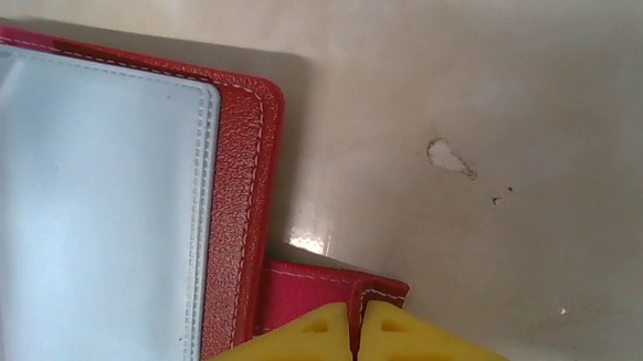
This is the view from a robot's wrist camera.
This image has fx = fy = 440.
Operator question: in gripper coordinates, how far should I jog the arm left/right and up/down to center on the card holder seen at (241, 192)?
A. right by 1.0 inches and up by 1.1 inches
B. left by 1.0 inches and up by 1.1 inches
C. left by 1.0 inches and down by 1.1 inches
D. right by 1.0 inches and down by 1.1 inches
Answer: B
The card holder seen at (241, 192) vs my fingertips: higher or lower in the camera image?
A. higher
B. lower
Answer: A
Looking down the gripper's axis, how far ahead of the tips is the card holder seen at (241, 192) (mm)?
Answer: 11 millimetres.
